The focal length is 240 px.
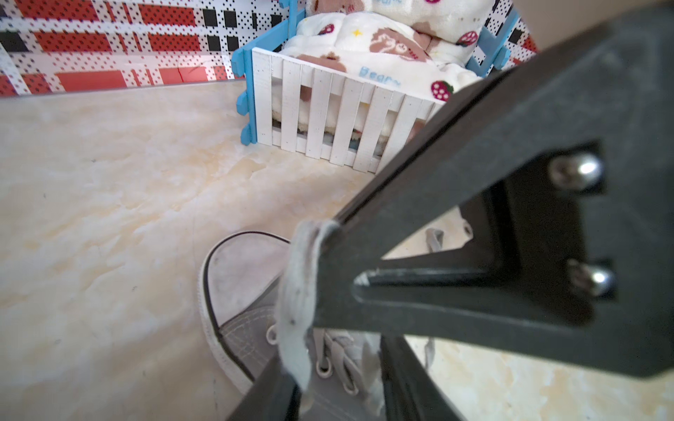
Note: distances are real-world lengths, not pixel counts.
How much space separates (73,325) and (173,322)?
2.24 inches

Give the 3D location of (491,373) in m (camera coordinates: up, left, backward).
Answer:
(-0.120, -0.116, -0.182)

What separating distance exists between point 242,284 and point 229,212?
0.102m

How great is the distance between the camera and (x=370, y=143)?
27.9cm

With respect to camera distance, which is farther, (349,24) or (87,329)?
(349,24)

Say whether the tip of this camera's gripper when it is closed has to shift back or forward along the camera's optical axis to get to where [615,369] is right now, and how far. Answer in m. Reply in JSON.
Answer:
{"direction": "back", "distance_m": 0.043}

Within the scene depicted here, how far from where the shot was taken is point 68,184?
0.213 metres

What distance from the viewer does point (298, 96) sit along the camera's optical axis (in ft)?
0.842

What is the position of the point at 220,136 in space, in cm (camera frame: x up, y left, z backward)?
(8.4, 15.0, -29.7)

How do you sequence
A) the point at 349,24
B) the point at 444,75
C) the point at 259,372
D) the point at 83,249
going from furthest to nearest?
the point at 349,24
the point at 444,75
the point at 83,249
the point at 259,372

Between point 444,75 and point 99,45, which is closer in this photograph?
point 444,75

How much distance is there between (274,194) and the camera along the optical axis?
0.254 meters

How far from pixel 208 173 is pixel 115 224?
88mm

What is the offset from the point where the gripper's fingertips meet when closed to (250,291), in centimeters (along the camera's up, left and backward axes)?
(0.3, 5.5, -5.0)

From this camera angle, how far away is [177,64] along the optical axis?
0.386m

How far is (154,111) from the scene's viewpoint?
0.999ft

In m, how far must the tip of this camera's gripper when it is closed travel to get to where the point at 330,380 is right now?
0.045

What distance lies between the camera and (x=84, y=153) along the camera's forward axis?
23.8cm

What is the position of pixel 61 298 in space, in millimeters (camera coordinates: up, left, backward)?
(-57, 187, -159)

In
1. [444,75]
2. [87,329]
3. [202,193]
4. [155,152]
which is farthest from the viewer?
[444,75]

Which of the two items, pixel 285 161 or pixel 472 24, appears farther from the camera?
pixel 472 24

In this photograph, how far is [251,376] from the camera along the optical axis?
5.04 inches

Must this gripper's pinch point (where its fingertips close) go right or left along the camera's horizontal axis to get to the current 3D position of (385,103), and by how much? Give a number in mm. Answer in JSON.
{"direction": "right", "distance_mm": 47}

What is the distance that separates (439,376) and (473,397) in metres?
0.026

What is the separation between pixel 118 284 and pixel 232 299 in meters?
0.099

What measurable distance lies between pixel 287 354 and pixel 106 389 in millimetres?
150

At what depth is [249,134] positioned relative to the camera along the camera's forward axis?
28.9 cm
